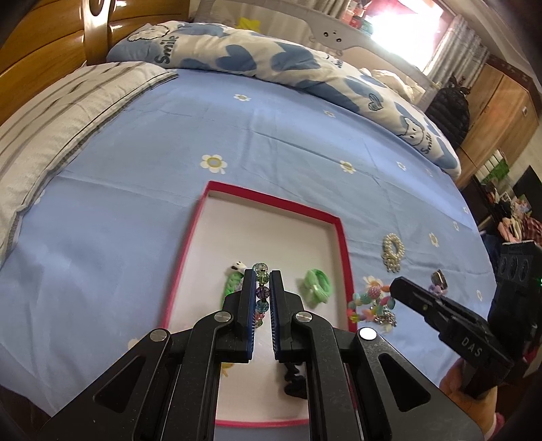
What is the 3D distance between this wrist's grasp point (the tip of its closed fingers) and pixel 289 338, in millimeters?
60

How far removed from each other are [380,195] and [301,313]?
1.548 ft

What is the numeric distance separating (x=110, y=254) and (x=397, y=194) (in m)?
0.637

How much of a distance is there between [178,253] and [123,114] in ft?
1.247

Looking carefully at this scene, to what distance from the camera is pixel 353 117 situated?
71.1 cm

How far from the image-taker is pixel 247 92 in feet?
1.848

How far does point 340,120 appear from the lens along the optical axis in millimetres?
651

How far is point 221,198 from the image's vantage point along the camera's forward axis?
304 millimetres

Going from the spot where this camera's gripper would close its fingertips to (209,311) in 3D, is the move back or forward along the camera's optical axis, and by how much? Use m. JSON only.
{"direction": "forward", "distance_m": 0.077}

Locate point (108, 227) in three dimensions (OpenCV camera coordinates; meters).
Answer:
(-0.201, 0.004, 0.221)

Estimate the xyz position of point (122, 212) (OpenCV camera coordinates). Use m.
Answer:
(-0.189, -0.015, 0.240)

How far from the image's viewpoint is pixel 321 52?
712 mm

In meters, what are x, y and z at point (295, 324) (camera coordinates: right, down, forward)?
(0.014, 0.041, 0.077)

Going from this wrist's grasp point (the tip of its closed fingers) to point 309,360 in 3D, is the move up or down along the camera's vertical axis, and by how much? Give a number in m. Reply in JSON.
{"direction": "down", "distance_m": 0.017}

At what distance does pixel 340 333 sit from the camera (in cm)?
7.3

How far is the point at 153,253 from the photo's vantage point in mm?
225

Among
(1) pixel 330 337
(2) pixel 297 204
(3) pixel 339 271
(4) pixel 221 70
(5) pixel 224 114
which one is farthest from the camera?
(4) pixel 221 70

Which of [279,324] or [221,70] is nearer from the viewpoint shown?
[279,324]

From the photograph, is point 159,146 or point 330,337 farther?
point 159,146

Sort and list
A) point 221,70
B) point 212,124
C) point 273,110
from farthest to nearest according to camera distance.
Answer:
point 221,70
point 273,110
point 212,124

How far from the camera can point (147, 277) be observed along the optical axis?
8.11 inches

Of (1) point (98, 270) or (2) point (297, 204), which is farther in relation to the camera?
(2) point (297, 204)

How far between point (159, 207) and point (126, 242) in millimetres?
69

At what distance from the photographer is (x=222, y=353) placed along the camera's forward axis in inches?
2.66

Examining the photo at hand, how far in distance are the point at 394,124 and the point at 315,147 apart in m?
0.605

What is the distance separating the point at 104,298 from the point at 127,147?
0.887 ft

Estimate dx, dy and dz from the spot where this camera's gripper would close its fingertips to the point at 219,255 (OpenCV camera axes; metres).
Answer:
(-0.052, 0.004, 0.121)
